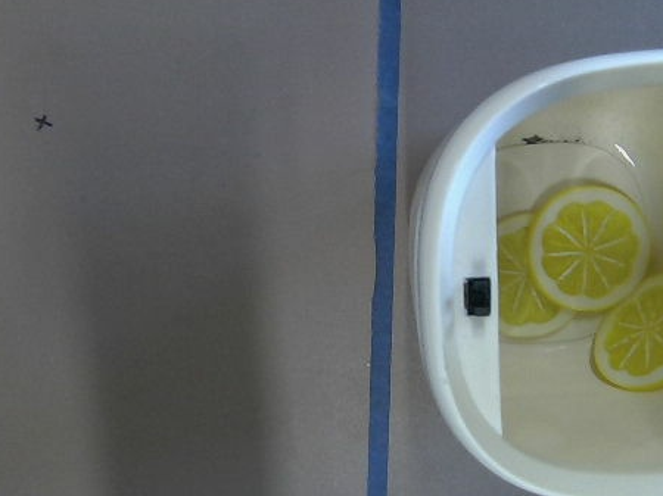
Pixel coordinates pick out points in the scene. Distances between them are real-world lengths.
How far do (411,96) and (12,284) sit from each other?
0.220 m

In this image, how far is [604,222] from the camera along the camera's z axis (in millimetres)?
318

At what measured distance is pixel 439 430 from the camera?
34.1 centimetres

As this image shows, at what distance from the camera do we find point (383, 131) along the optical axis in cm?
32.7

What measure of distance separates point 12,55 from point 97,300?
0.410 feet

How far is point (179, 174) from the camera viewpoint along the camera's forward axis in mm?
335

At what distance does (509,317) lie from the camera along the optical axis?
322mm

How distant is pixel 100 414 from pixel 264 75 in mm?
191

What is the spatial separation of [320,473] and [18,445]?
0.523 feet

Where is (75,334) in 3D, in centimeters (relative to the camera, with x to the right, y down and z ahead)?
(-13.0, 4.4, 34.7)

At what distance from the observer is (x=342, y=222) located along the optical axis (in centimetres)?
33.3

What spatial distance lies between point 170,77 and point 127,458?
0.195 metres

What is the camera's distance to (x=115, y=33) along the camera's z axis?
0.329m

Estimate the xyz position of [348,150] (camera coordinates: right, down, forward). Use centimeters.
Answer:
(0.8, -4.6, 32.9)

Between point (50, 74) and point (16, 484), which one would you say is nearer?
point (50, 74)

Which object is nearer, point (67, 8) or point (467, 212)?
point (467, 212)

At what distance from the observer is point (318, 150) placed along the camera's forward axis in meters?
0.330

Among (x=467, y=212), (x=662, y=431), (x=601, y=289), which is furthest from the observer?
(x=601, y=289)

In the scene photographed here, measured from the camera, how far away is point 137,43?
329mm

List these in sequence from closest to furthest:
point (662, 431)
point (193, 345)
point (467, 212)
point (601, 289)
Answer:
point (467, 212) → point (662, 431) → point (601, 289) → point (193, 345)

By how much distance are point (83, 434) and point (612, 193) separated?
0.289 metres

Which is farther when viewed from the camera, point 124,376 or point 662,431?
point 124,376

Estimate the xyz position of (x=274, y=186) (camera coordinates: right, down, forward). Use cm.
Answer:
(-2.8, -3.0, 33.3)
